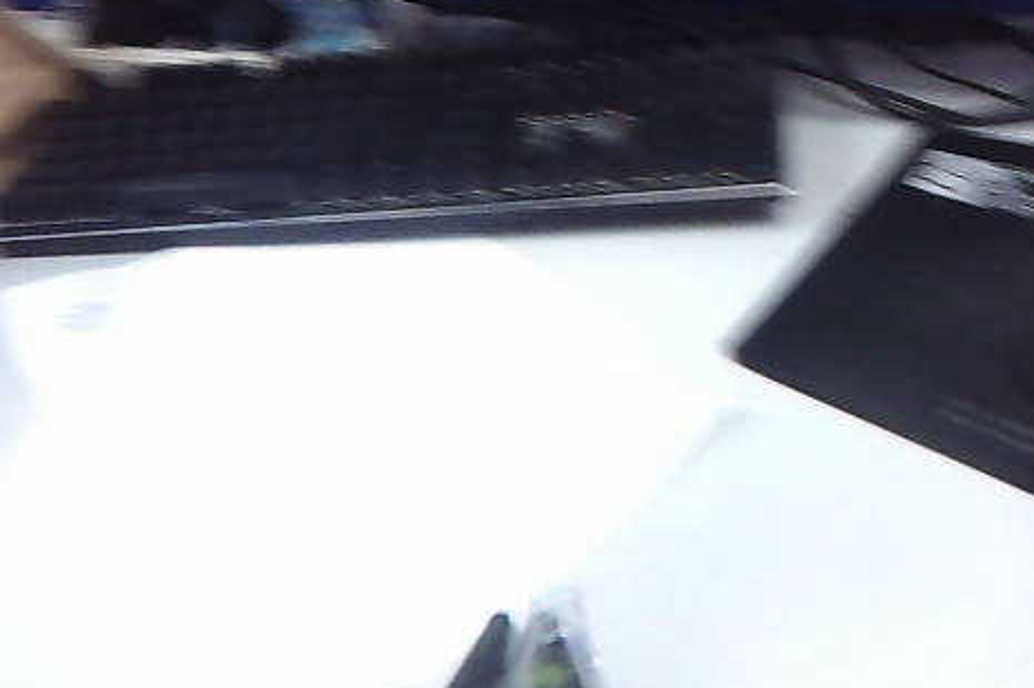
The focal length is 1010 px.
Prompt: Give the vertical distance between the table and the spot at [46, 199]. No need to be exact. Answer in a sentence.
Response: It's 0.03 m up.

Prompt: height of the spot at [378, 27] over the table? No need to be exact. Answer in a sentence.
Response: Its height is 0.03 m.

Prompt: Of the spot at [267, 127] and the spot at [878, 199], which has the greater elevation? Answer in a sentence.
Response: The spot at [267, 127] is higher.

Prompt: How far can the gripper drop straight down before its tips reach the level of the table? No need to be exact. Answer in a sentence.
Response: The tips are 0.24 m up.

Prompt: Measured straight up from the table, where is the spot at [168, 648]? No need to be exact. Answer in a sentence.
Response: It's 0.00 m up.

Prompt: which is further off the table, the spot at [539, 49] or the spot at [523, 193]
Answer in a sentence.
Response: It's the spot at [539, 49].

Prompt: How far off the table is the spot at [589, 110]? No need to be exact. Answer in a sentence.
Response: Its height is 0.04 m.

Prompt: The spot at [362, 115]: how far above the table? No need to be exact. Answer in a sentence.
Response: It's 0.04 m up.

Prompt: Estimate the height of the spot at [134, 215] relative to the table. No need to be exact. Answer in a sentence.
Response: Its height is 0.02 m.

